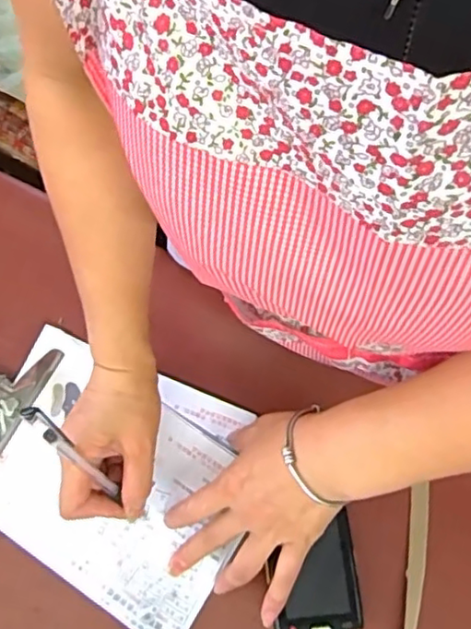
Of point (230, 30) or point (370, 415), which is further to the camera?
point (370, 415)

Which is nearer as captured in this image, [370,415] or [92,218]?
[370,415]

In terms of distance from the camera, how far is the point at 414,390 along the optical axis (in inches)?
14.23

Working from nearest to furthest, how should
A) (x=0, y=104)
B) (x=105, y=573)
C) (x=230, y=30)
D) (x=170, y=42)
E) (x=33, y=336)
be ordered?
(x=230, y=30) < (x=170, y=42) < (x=105, y=573) < (x=33, y=336) < (x=0, y=104)

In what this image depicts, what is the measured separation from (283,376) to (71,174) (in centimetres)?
27.3

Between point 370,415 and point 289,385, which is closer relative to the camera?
point 370,415

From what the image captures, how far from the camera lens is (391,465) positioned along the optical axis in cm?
37.0

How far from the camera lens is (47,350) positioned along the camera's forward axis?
0.546m

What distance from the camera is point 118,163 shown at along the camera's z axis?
0.421 metres

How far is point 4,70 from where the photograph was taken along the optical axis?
33.39 inches

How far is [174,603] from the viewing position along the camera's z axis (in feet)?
1.621

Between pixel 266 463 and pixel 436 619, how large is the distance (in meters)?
0.199

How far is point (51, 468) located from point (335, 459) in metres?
0.256

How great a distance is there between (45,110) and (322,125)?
0.275m

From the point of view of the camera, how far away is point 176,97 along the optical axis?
211mm

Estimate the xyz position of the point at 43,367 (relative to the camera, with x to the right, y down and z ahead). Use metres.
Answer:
(-0.169, 0.046, 0.542)

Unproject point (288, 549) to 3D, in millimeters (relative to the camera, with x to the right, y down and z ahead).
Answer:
(37, 165, 447)

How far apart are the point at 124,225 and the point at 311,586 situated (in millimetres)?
304

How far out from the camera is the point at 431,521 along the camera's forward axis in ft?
1.740

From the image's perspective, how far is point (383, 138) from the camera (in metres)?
0.172

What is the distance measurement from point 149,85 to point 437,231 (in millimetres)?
112

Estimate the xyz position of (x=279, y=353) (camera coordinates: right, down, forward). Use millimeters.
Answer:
(42, 36, 586)

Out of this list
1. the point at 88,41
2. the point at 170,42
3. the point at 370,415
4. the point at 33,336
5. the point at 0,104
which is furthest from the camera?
the point at 0,104
